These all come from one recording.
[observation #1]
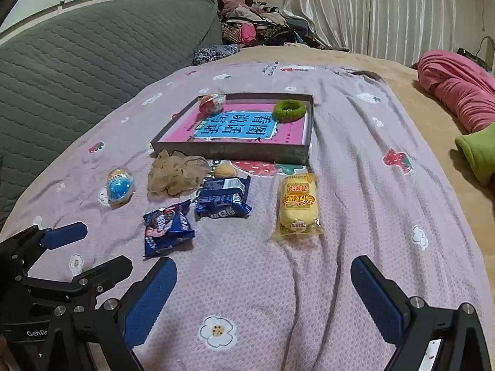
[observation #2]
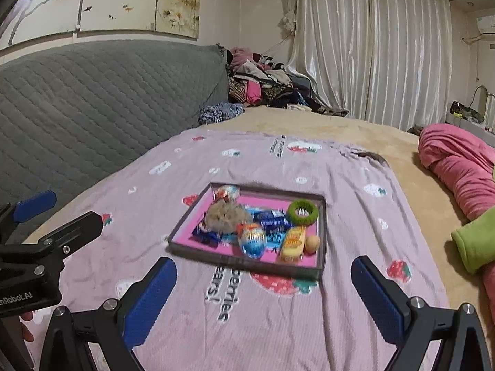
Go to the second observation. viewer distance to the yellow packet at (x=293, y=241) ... 38.6 cm
